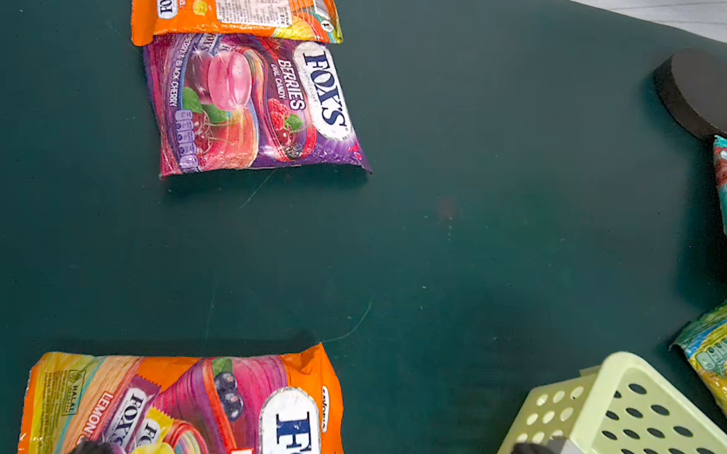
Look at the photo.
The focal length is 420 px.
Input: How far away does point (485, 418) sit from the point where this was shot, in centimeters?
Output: 28.6
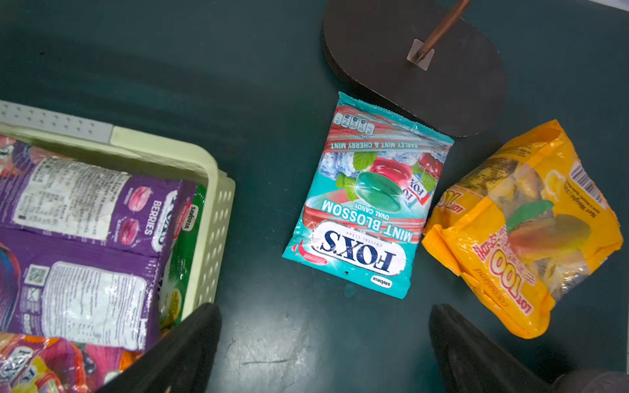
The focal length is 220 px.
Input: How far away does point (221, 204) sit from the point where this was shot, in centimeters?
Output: 17.8
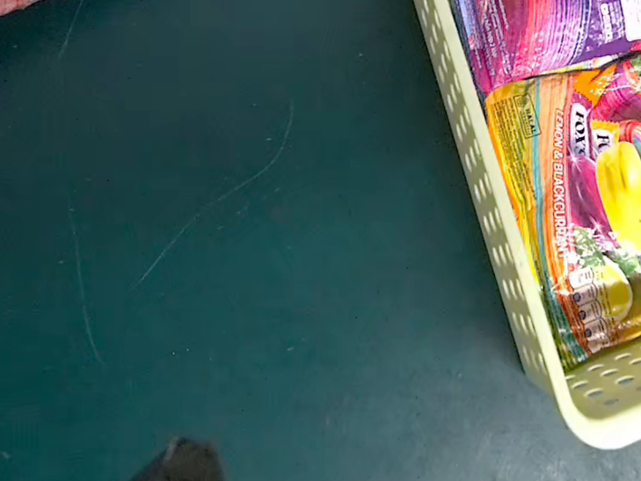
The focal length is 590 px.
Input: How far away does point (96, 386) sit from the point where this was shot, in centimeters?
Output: 30.5
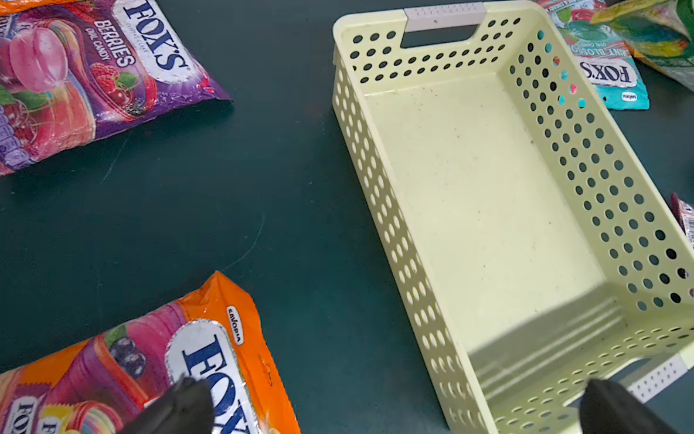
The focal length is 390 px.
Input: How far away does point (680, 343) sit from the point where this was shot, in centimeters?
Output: 24.0
